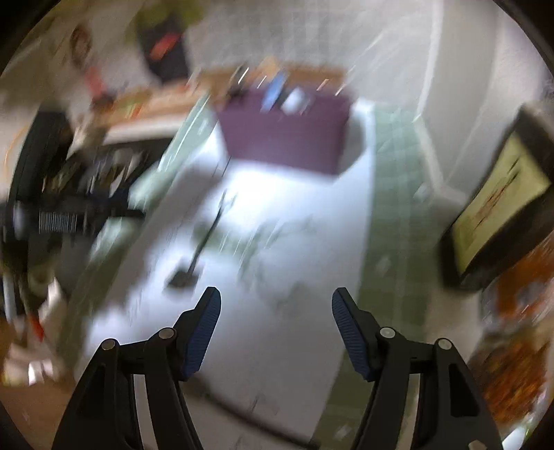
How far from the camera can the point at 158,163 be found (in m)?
0.347

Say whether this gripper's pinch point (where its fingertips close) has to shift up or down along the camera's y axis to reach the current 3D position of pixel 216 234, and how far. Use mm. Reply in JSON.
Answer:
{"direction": "up", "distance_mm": 37}

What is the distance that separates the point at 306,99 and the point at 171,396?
1.044 ft

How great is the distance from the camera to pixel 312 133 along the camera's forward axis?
0.224 metres

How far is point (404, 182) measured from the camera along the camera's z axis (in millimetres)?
238

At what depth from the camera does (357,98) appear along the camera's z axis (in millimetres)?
306

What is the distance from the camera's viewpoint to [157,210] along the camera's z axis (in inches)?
11.19

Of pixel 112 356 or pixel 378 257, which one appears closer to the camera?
pixel 112 356

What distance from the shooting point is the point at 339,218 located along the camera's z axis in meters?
0.249

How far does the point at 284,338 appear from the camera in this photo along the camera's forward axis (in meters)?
0.183

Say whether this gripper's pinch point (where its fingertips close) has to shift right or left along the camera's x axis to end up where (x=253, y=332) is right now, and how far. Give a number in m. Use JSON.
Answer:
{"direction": "left", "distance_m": 0.023}

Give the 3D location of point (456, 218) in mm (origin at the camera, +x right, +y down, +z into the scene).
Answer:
(225, -21, 195)

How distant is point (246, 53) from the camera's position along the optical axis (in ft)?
0.937

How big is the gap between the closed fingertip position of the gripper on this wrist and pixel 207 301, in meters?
0.049

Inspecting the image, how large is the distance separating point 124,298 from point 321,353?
0.788ft

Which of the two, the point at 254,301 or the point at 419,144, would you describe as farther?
the point at 419,144

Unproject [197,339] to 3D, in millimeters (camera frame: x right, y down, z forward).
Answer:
(-32, 42, 74)

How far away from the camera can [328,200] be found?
0.870 feet

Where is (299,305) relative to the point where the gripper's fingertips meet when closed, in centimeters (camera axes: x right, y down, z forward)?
(2.2, 3.2, 7.0)

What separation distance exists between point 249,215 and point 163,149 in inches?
10.75

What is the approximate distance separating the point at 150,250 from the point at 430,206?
355 millimetres

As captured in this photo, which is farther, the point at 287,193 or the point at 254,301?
the point at 287,193

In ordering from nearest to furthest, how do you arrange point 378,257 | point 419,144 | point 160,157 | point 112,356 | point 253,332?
1. point 112,356
2. point 253,332
3. point 378,257
4. point 419,144
5. point 160,157

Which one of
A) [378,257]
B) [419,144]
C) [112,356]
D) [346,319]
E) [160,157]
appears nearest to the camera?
[112,356]

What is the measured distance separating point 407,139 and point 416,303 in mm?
237

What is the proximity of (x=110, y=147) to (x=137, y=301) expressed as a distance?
530 millimetres

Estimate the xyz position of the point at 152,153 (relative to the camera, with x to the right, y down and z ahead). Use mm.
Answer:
(-259, -171, 370)
